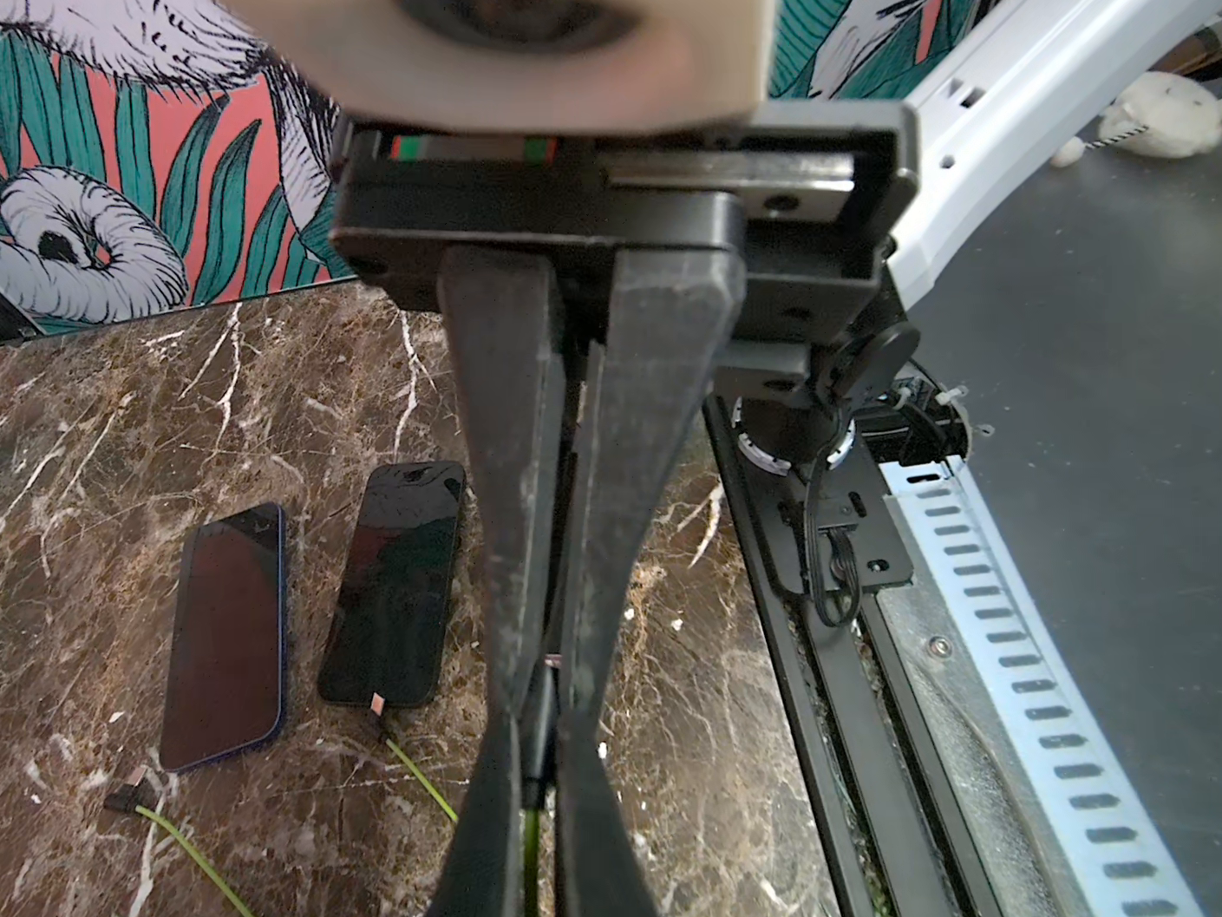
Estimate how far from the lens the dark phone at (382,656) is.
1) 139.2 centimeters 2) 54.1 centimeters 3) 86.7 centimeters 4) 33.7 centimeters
4

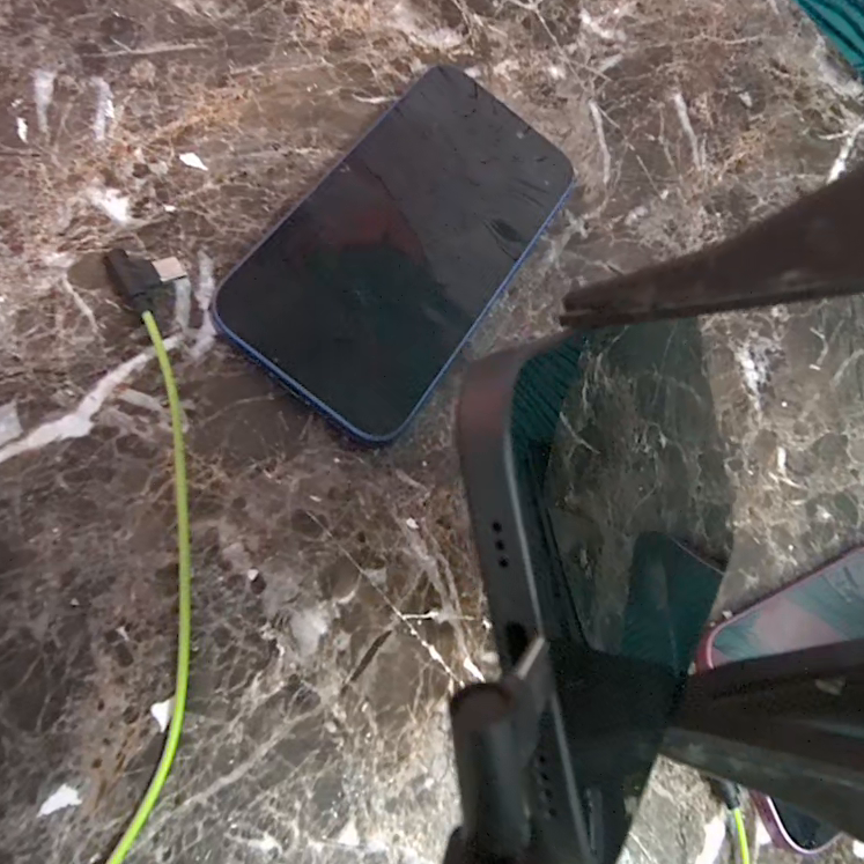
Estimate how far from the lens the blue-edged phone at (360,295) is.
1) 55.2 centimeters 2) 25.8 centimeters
2

